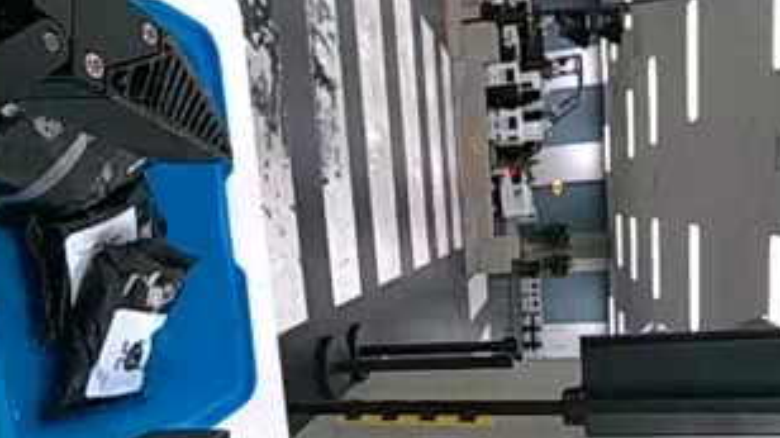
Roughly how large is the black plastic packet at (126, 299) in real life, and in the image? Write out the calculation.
Physical span: about 12.6 cm
Endpoints: (81, 408), (152, 240)
Span in the image = sqrt((152 - 81)^2 + (408 - 240)^2) = 182 px
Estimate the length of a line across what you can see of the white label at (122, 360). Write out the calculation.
Physical span: about 6.5 cm
Endpoints: (110, 396), (140, 313)
Span in the image = sqrt((140 - 110)^2 + (396 - 313)^2) = 88 px
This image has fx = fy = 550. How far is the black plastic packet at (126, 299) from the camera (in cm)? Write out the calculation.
Distance = focal length * physical span / span in the image = 550 * 12.6 / 182 = 38.1 cm
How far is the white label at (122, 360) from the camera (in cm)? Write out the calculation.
Distance = focal length * physical span / span in the image = 550 * 6.5 / 88 = 40.6 cm
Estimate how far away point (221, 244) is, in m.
0.472
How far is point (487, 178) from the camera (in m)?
7.598
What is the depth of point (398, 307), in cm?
393.0
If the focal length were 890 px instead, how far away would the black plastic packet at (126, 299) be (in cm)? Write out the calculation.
Distance = focal length * physical span / span in the image = 890 * 12.6 / 182 = 61.6 cm
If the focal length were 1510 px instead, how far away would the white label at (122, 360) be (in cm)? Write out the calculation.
Distance = focal length * physical span / span in the image = 1510 * 6.5 / 88 = 111.5 cm
